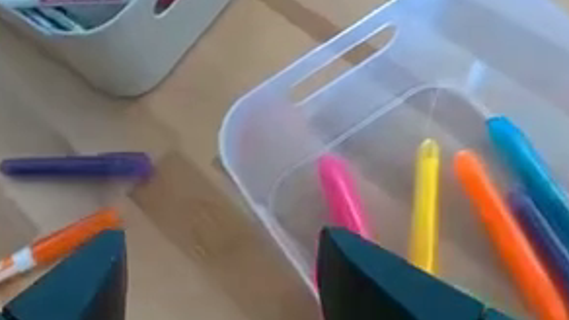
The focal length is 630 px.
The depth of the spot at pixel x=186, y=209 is thirty-two centimetres.
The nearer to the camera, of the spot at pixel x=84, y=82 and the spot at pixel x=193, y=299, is the spot at pixel x=193, y=299.
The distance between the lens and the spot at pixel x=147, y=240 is thirty-two centimetres.
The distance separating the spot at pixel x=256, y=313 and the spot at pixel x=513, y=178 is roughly fourteen centimetres.
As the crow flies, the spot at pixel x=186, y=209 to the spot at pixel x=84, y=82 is ten centimetres.
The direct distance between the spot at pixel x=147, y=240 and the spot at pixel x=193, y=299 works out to four centimetres.
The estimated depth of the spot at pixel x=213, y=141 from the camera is thirty-three centimetres.
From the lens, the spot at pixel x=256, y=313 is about thirty centimetres away.
